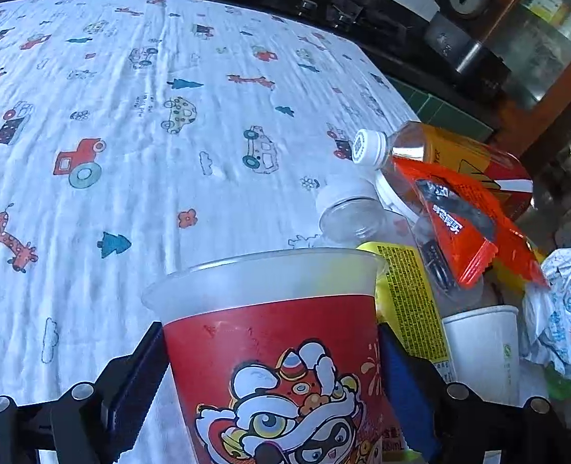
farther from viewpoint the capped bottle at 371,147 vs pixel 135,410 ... The capped bottle at 371,147
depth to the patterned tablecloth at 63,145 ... 17.0 cm
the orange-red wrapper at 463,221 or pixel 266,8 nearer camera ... The orange-red wrapper at 463,221
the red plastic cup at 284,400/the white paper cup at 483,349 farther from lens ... The white paper cup
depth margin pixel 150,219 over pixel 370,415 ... 8.5 cm
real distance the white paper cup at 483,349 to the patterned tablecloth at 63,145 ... 28.3 cm
